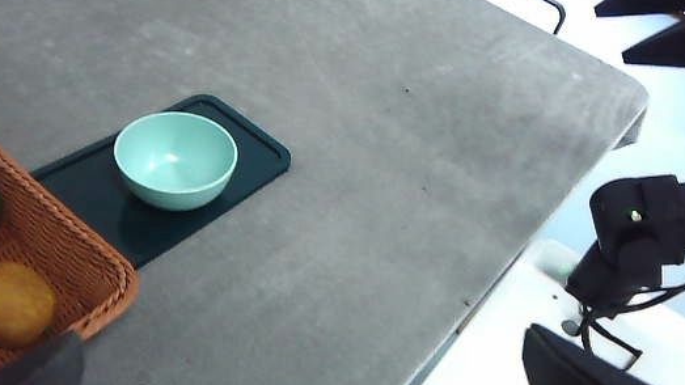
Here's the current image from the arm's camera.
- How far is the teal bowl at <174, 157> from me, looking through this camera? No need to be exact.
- around 65 centimeters
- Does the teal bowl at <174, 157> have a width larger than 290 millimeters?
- no
